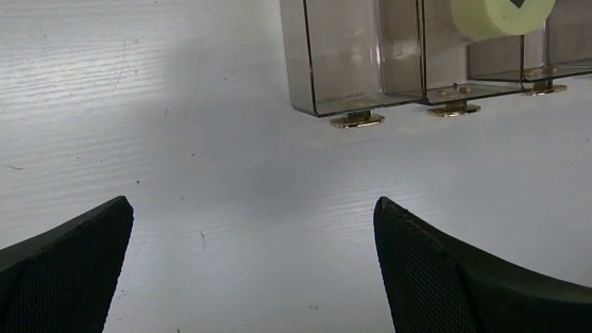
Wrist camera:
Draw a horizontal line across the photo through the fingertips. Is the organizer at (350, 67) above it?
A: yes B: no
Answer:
A: yes
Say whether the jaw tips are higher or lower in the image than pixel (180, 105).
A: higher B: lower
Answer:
B: lower
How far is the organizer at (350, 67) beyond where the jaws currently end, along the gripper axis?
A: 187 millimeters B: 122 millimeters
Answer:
A: 187 millimeters
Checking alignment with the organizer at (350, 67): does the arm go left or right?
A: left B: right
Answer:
B: right
